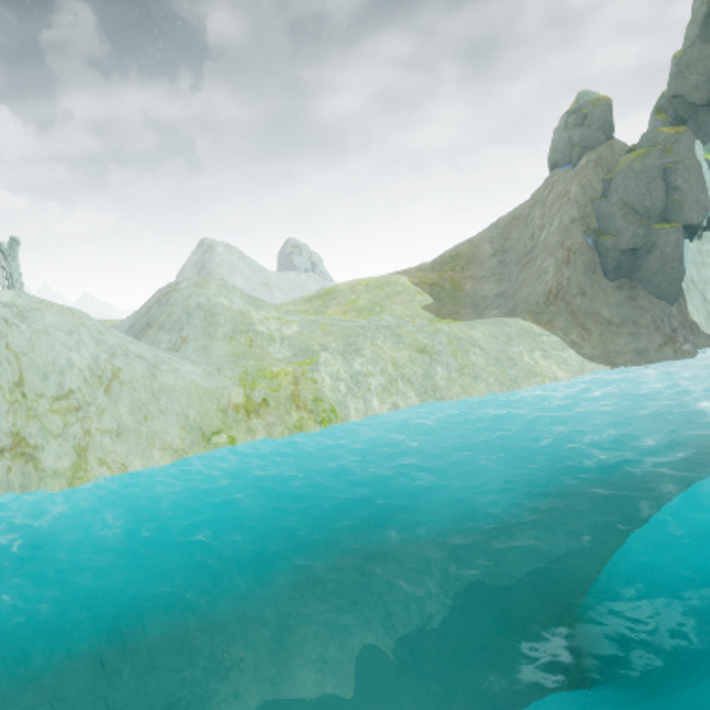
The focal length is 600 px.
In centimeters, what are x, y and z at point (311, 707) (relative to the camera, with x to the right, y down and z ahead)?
(-141, 1132, 1802)

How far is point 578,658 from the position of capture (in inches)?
703

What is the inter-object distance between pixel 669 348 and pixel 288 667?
3211cm

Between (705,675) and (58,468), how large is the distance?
22.4 m

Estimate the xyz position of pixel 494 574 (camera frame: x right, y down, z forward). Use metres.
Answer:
(5.98, 9.69, 26.13)

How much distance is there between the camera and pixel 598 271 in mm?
44913

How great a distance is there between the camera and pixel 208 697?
58.3 ft

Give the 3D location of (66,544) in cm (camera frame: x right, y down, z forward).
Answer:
(-1111, 729, 2118)

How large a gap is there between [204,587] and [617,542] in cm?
2000

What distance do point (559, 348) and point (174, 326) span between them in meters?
24.1

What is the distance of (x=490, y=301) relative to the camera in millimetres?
48159

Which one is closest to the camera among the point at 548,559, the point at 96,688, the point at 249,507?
the point at 96,688

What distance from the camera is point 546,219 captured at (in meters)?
50.0

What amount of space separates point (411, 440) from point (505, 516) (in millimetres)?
6046

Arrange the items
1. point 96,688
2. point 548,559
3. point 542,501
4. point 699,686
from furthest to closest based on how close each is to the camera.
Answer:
point 542,501, point 548,559, point 96,688, point 699,686

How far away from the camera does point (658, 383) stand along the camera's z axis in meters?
38.9

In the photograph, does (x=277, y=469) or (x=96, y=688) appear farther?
(x=277, y=469)

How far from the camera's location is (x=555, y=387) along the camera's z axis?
118ft

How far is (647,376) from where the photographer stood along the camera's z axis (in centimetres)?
3900

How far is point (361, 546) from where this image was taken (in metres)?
25.5

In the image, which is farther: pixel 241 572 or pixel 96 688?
pixel 241 572

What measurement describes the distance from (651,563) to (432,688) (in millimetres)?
9220

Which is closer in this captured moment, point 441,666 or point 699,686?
point 699,686
